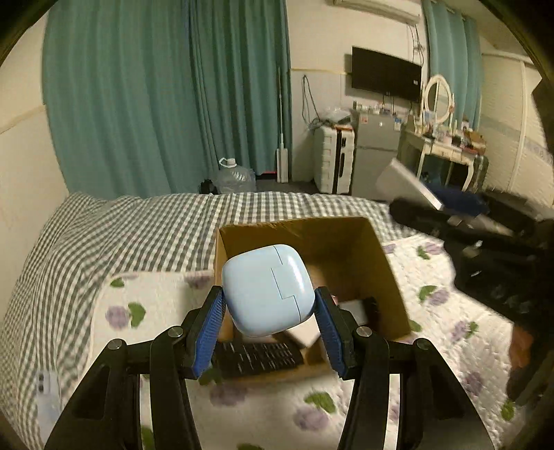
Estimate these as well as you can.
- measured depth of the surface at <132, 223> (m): 0.4
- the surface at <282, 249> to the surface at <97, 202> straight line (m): 0.8
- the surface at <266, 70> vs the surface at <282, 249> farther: surface at <266, 70>
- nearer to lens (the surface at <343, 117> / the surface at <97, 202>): surface at <97, 202>
